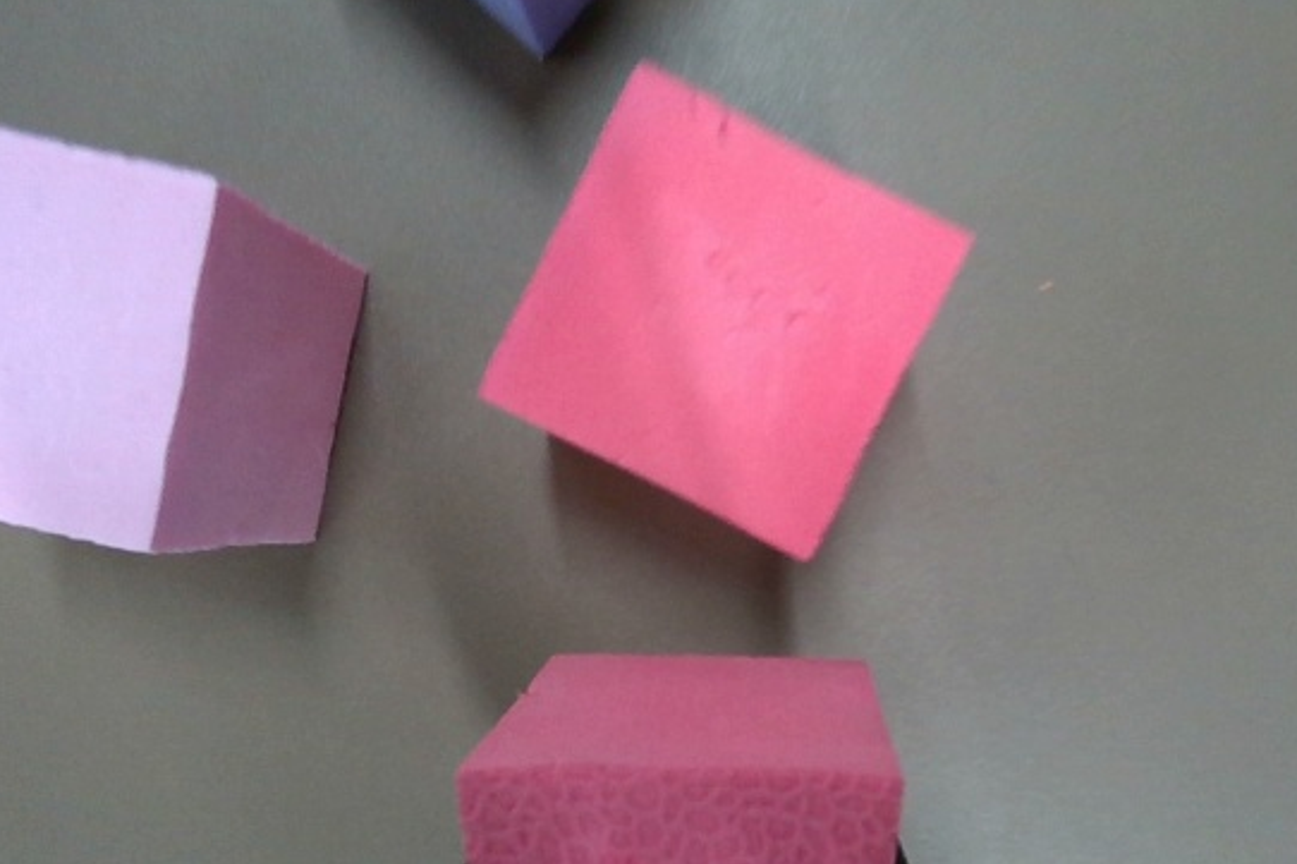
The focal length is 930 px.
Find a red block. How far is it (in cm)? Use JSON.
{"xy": [673, 860], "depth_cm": 12.1}
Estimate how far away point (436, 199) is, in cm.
20.5
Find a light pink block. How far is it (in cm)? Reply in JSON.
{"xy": [151, 345], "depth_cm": 14.7}
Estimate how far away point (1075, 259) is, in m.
0.21
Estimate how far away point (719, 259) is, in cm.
14.9
